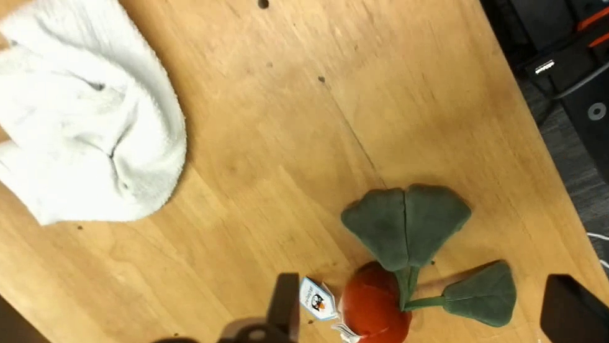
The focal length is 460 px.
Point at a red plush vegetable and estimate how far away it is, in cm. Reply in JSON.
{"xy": [375, 310], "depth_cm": 41.2}
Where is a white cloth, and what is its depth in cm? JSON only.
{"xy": [86, 118], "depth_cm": 39.8}
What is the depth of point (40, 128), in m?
0.40
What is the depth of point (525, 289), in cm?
47.0
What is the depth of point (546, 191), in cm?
42.6
